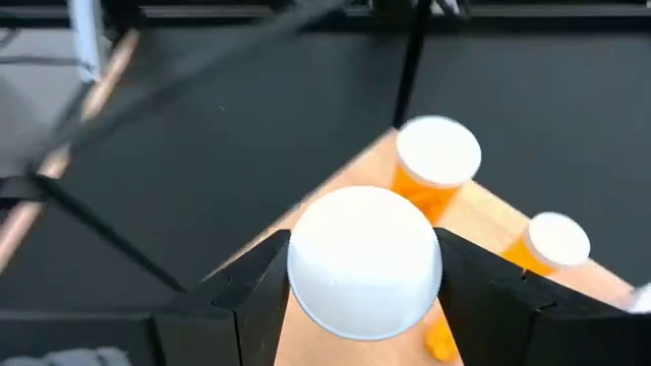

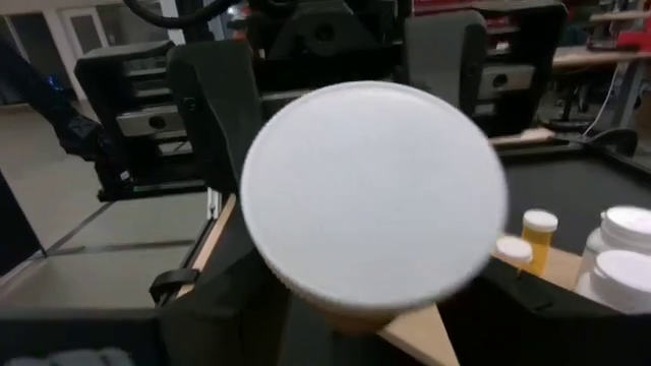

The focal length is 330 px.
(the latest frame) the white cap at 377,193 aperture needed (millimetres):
46
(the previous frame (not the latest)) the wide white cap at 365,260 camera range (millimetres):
91
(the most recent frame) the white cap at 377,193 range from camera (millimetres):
58
